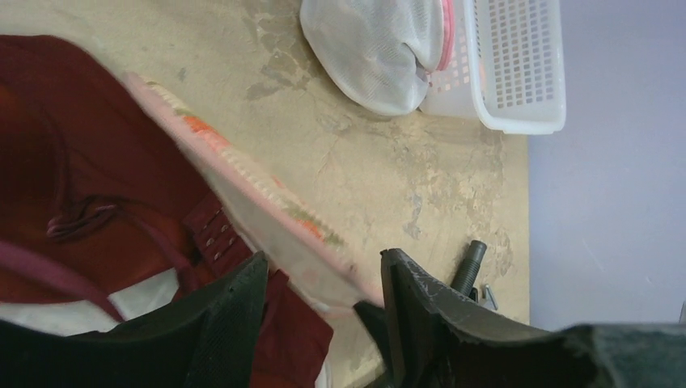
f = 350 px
Q1. Which way is the bag seen at 379,40, left or right of the gripper jaws?
A. left
B. right
A1. B.

Q2. In gripper-forward terms, how far away is the bag seen at 379,40 from the tips?
A. 7.7 in
B. 2.4 in
C. 4.3 in
D. 13.6 in
A2. A.

